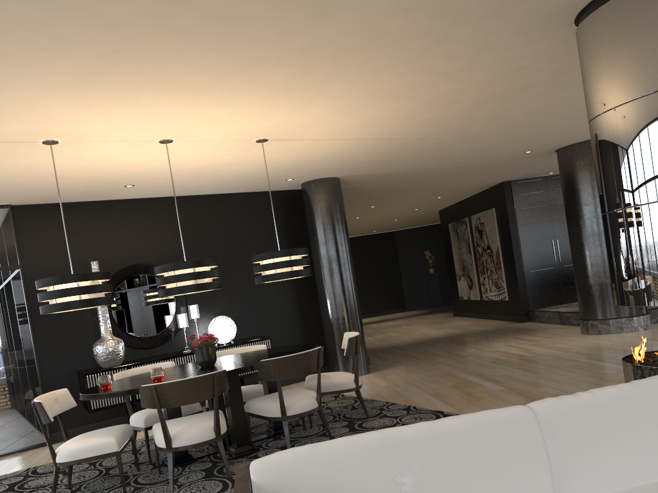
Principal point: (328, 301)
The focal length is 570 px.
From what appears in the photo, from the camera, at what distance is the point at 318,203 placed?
7.65 meters

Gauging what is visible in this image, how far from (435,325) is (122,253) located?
26.1ft

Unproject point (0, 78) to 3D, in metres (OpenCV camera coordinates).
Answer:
(-1.84, -1.25, 3.18)

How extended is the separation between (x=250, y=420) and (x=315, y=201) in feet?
10.4

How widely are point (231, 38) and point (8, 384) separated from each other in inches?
194

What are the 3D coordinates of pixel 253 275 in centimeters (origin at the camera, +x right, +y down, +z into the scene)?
(-104, -34, 778)

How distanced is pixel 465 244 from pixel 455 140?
6684 mm

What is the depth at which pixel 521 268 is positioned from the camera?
10.9m

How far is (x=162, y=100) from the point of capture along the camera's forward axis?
3897 mm

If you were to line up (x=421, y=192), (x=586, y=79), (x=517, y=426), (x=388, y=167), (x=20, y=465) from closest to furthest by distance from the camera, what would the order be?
(x=517, y=426), (x=586, y=79), (x=20, y=465), (x=388, y=167), (x=421, y=192)

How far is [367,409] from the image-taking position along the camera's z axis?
18.6 ft

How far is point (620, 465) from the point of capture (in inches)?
73.9

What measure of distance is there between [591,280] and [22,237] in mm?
7415

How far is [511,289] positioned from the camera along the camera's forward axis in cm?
1120

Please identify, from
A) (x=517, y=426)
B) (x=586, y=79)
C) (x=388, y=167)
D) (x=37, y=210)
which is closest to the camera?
(x=517, y=426)

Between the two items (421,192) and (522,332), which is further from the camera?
(421,192)

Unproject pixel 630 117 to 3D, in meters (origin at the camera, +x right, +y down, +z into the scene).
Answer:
(1.72, -1.05, 3.25)

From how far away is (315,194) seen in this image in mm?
7653

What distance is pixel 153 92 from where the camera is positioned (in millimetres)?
3729

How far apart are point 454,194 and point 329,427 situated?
772 cm

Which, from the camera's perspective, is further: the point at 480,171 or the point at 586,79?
the point at 480,171

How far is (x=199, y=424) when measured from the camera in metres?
4.23

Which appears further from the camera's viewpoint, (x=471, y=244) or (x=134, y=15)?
(x=471, y=244)
